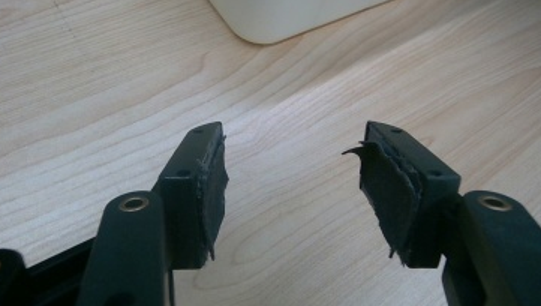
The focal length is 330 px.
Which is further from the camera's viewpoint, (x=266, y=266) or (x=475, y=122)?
(x=475, y=122)

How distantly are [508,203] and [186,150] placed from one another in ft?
0.26

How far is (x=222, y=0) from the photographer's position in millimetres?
225

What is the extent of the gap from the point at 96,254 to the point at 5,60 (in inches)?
8.29

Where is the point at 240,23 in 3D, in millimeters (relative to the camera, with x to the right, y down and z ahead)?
(-21, -89, 222)

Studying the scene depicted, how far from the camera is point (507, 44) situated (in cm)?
27.7

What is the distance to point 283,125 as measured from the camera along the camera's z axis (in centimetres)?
20.7

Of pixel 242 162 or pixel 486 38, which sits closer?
pixel 242 162

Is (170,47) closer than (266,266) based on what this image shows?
No

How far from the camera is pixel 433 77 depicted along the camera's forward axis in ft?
0.81

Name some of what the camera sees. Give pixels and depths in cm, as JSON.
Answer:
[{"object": "tray", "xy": [291, 3], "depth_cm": 20.8}]

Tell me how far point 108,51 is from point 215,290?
0.551ft

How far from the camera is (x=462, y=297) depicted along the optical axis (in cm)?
6.8

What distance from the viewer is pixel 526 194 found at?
207mm

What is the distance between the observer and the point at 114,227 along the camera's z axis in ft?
0.22

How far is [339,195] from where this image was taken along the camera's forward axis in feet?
0.62

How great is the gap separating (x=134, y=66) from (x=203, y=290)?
0.15 meters

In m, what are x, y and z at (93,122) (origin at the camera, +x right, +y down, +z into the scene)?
(-0.104, -0.018, 0.191)
